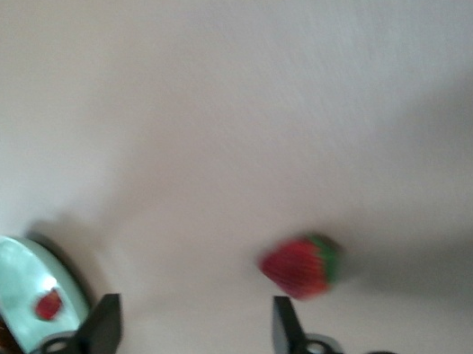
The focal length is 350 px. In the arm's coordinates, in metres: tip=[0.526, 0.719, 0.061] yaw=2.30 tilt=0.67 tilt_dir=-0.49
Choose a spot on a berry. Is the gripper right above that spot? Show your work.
Berry: pixel (299, 266)
Going straight down, the gripper lands at: (266, 252)
Error right in the picture ≈ 0.027 m
Error up in the picture ≈ 0.006 m, ignoring height (the point only appears below the landing spot because of the viewpoint)
Picture right, in the arm's axes = (cos(yaw), sin(yaw)) = (cos(2.30), sin(2.30)) = (-0.666, 0.746)
Picture up, in the arm's axes = (-sin(yaw), cos(yaw)) = (-0.746, -0.666)
Move = error right × picture right + error up × picture up = 0.027 × (-0.666, 0.746) + 0.006 × (-0.746, -0.666) = (-0.022, 0.016) m
Goal = tip + move = (0.526, 0.719) + (-0.022, 0.016) = (0.504, 0.735) m
Length of the move = √((-0.022)² + 0.016²) = 0.027 m
Lined up (within 0.02 m)? 0.027 ≥ 0.02, so no
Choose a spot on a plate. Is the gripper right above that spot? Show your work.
Plate: pixel (17, 278)
Going straight down, the gripper lands at: (266, 252)
Error right in the picture ≈ -0.359 m
Error up in the picture ≈ -0.154 m
Picture right, in the arm's axes = (cos(yaw), sin(yaw)) = (cos(2.30), sin(2.30)) = (-0.666, 0.746)
Picture up, in the arm's axes = (-sin(yaw), cos(yaw)) = (-0.746, -0.666)
Move = error right × picture right + error up × picture up = -0.359 × (-0.666, 0.746) + (-0.154) × (-0.746, -0.666) = (0.354, -0.165) m
Goal = tip + move = (0.526, 0.719) + (0.354, -0.165) = (0.880, 0.554) m
Length of the move = √(0.354² + (-0.165)²) = 0.391 m
Lined up (within 0.02 m)? 0.391 ≥ 0.02, so no
